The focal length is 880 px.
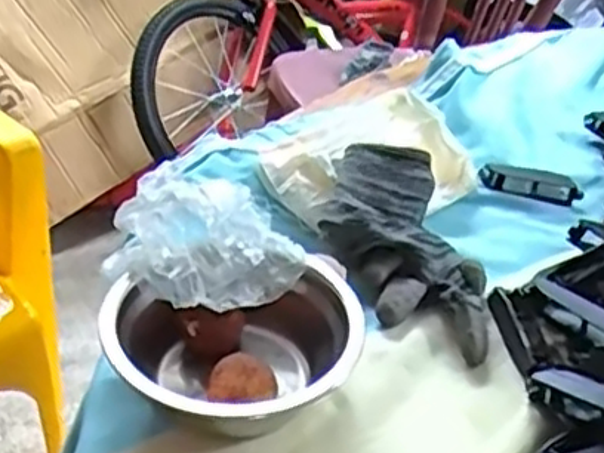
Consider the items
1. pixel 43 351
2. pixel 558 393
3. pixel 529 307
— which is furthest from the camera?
pixel 43 351

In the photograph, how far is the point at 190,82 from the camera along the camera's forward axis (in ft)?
7.384

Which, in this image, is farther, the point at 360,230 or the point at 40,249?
the point at 40,249

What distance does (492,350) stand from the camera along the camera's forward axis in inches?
20.88

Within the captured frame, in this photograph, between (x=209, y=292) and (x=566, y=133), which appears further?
(x=566, y=133)

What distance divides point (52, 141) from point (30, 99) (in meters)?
0.106

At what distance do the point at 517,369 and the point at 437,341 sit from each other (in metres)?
0.049

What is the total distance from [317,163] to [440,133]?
108mm

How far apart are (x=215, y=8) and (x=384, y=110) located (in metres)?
1.577

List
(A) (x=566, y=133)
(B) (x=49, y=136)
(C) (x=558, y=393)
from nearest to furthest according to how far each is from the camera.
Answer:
(C) (x=558, y=393) → (A) (x=566, y=133) → (B) (x=49, y=136)

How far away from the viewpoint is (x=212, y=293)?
488 millimetres

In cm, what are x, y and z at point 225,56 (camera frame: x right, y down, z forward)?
(-19.4, -43.1, 223.4)

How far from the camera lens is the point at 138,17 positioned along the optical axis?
2304 mm

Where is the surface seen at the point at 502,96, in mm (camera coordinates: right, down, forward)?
(182, -118, 803)

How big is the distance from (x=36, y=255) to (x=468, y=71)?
2.218ft

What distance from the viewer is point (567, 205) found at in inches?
26.58

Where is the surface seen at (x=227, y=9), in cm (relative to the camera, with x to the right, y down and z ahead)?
(-18.5, -53.7, 217.4)

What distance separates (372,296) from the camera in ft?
1.797

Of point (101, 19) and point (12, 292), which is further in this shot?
point (101, 19)

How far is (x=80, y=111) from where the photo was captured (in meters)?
2.029

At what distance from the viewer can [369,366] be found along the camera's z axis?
1.643 feet

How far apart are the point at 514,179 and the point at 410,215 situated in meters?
0.117

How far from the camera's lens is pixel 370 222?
1.871 feet
